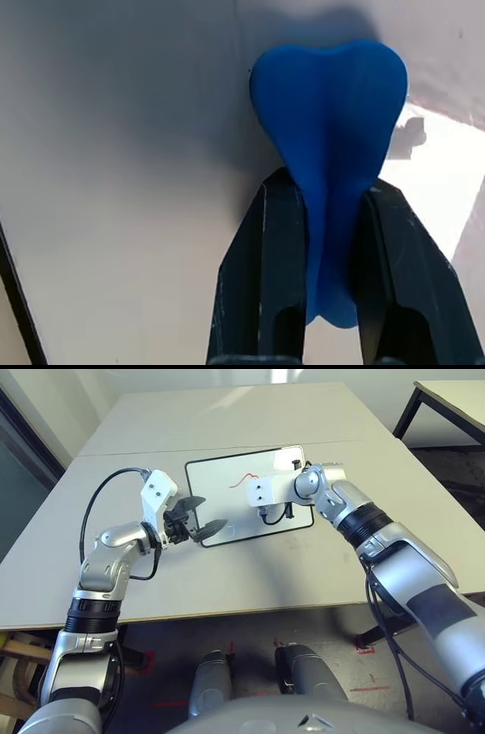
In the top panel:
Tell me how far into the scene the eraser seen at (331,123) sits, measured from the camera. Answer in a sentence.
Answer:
Looking through the camera, the eraser seen at (331,123) is about 105 millimetres away.
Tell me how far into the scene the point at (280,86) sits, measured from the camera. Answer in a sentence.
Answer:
Looking through the camera, the point at (280,86) is about 103 millimetres away.
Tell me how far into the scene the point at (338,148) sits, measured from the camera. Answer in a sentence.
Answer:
Looking through the camera, the point at (338,148) is about 106 millimetres away.
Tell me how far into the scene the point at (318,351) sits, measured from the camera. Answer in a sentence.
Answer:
Looking through the camera, the point at (318,351) is about 159 millimetres away.
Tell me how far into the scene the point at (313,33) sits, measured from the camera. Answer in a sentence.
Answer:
Looking through the camera, the point at (313,33) is about 112 millimetres away.
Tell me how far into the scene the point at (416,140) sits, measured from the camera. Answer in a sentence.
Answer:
Looking through the camera, the point at (416,140) is about 127 millimetres away.
